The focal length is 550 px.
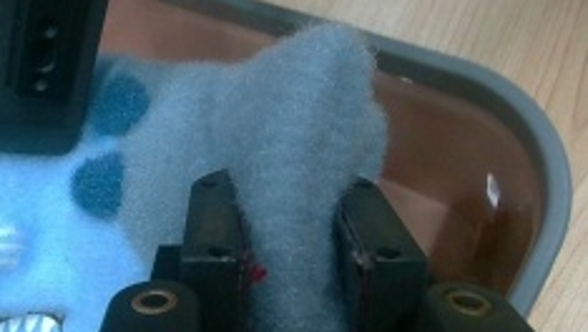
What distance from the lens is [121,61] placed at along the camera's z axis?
12.3 cm

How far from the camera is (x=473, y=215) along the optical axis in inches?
8.16

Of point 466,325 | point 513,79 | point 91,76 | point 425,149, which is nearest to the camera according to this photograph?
point 466,325

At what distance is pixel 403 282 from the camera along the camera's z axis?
0.242 feet

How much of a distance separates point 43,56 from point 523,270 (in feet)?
0.355

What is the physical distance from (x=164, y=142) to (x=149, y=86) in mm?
21

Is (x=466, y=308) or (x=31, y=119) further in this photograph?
(x=31, y=119)

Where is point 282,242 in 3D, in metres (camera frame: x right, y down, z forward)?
(-0.002, 0.012, 0.084)

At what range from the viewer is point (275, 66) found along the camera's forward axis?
0.310 feet

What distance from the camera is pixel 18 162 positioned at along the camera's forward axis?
11.3 cm

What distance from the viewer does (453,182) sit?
19.9 centimetres

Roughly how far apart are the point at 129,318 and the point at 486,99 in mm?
110

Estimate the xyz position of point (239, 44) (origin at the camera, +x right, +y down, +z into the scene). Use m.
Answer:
(-0.019, -0.042, 0.189)

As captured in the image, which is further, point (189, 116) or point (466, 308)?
point (189, 116)

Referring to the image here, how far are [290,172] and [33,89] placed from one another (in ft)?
0.176

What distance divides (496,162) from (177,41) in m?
0.124

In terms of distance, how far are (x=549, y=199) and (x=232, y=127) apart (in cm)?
7.4

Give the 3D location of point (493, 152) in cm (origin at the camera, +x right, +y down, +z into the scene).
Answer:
(5.4, -0.4, 15.7)

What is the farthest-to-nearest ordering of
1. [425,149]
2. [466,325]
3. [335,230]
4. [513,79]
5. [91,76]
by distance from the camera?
[513,79], [425,149], [91,76], [335,230], [466,325]

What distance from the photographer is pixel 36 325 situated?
10.1 centimetres

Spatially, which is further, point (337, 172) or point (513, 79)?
point (513, 79)

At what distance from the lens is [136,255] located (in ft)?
0.315

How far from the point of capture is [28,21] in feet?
0.305
